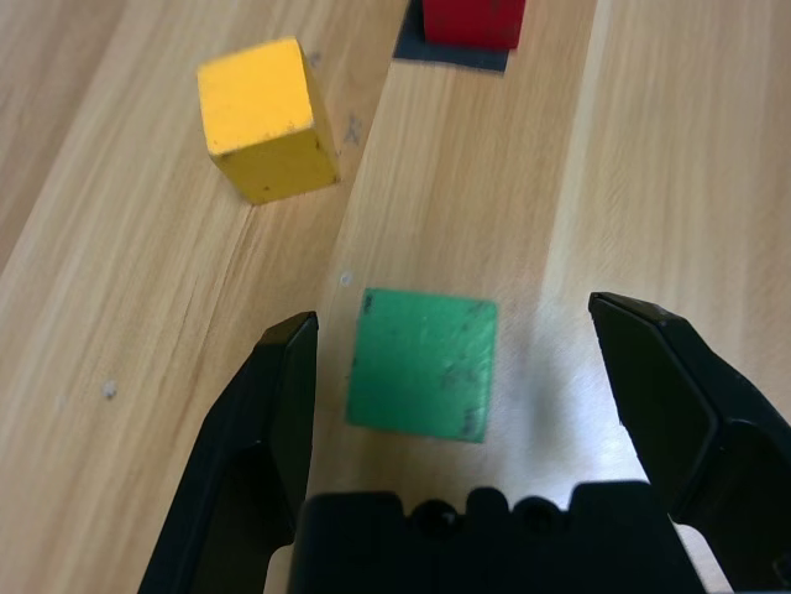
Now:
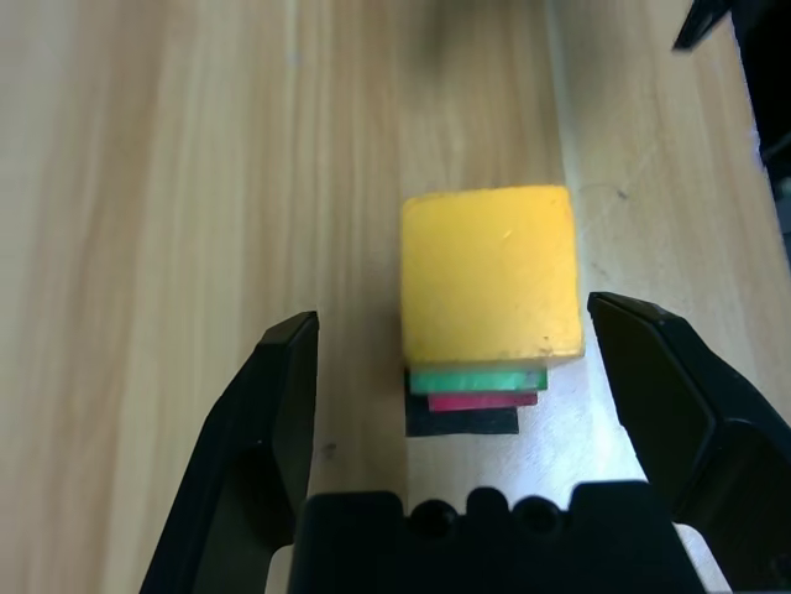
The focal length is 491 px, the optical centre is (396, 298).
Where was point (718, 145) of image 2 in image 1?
out of view
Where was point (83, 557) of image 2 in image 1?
[73, 91]
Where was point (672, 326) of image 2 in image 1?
on the gripper
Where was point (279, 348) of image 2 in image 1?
on the gripper
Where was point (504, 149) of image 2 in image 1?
out of view
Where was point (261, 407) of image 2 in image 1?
on the gripper
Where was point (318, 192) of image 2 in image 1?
out of view
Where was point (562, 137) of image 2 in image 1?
out of view
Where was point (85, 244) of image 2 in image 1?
out of view
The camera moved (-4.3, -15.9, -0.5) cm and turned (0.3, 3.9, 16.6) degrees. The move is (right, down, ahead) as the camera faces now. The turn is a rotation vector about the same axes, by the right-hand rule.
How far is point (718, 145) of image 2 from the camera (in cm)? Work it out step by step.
Same point in image 1: out of view, so can't triangulate
Estimated depth ≈ 22.9 cm
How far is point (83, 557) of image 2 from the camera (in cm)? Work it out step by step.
Same point in image 1: (73, 91)
Lens distortion: small
Corrected for the turn = (73, 91) rotated by (-0.3, -3.9, -16.6) degrees = (-25, 194)
Disparity in y = 194 - 557 = -363 px
Pixels from centre = 194 - 298 = -104 px
Depth = (focal length · move down - pixels from centre · move ahead) / disparity = (491 · (-15.9) - (-104) · (-0.5)) / (-363) = (-7806.9 - 52) / (-363) = -7858.9 / (-363) = 21.6 cm
